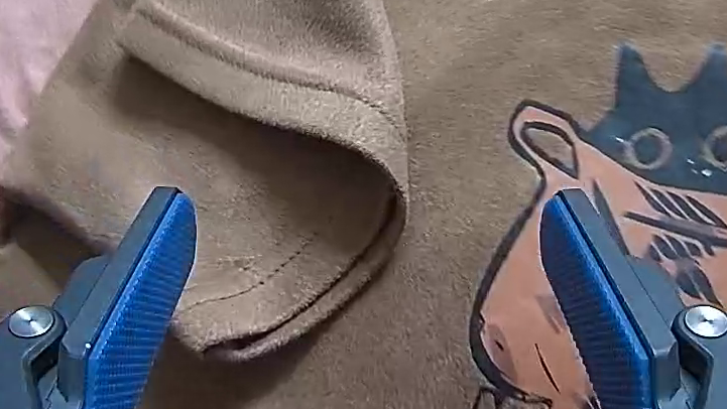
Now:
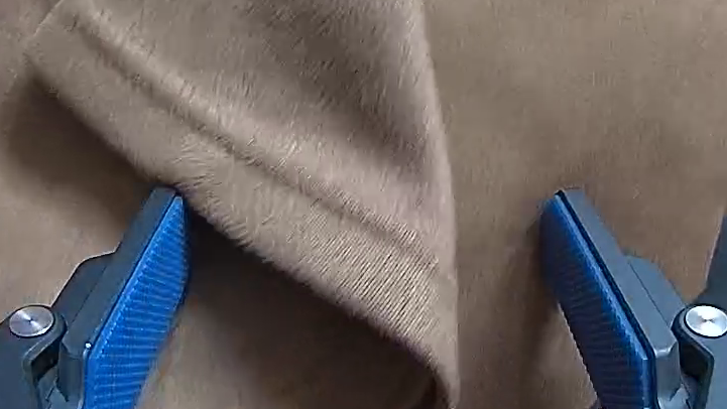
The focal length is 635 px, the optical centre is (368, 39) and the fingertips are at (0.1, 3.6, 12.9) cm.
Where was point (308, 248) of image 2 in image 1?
[306, 115]
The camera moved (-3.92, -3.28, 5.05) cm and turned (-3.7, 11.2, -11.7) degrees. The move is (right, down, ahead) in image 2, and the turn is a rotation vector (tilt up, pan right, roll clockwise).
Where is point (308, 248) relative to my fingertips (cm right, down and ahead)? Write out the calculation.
Same point in image 1: (306, 115)
Lens distortion: small
Corrected for the turn = (306, 115) rotated by (3.7, -11.2, 11.7) degrees = (167, 48)
Disparity in y = 48 - 248 = -200 px
Pixels from centre = 48 - 39 = 9 px
Depth = (focal length × move down - pixels from centre × move ahead) / disparity = (635 × (-3.28) - 9 × 5.05) / (-200) = (-2082.8 - 45.45) / (-200) = -2128.25 / (-200) = 10.6 cm
Right of the camera ≈ -1.1 cm
Down from the camera ≈ 3.7 cm
Offset = (right, down, depth) - fingertips = (-1.1, 3.7, 10.6) - (0.1, 3.6, 12.9) = (-1.2, 0.1, -2.3) cm
Is that point where the fingertips would close? yes
